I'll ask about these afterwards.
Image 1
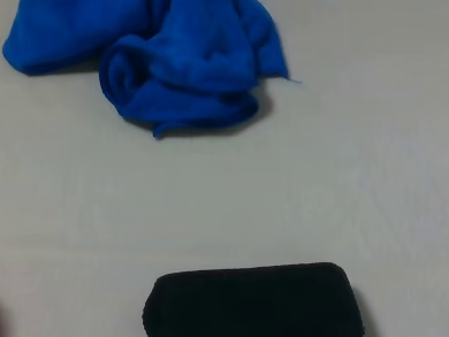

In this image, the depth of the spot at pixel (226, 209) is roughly 470 mm.
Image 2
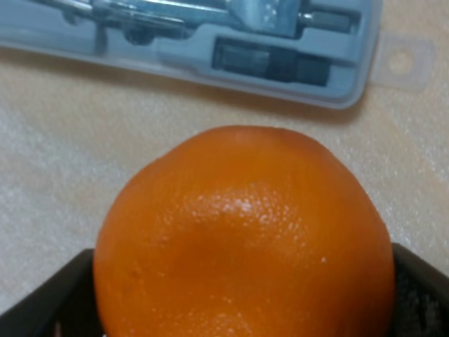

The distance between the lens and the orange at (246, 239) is 79 mm.
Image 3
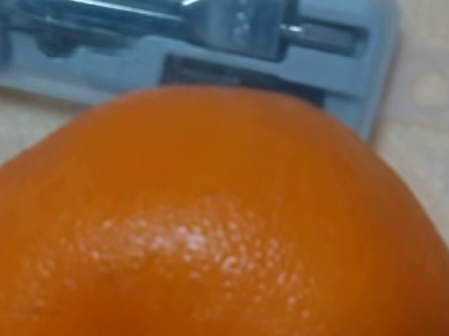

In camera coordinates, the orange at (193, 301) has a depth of 79 mm.
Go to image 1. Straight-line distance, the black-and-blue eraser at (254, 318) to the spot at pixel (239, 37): 245 mm.
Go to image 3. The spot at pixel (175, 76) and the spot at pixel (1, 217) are 88 mm apart.
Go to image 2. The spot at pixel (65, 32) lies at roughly 125 mm from the camera.
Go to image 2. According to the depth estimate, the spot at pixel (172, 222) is 81 mm from the camera.
